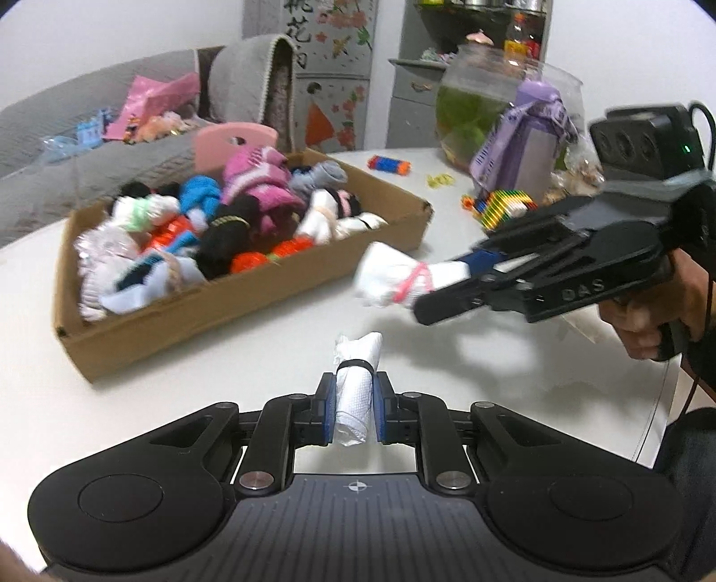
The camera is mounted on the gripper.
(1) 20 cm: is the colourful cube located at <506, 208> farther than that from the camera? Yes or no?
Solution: Yes
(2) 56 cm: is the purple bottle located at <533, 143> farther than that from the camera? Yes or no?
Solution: No
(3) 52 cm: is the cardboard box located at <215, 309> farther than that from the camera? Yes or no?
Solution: No
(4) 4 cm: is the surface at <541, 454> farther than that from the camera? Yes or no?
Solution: Yes
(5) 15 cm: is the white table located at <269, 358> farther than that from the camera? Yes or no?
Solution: Yes
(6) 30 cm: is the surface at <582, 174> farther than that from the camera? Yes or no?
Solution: Yes
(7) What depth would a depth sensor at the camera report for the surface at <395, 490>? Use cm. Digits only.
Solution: 5.8
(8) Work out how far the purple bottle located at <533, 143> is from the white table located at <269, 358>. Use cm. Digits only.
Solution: 39.5
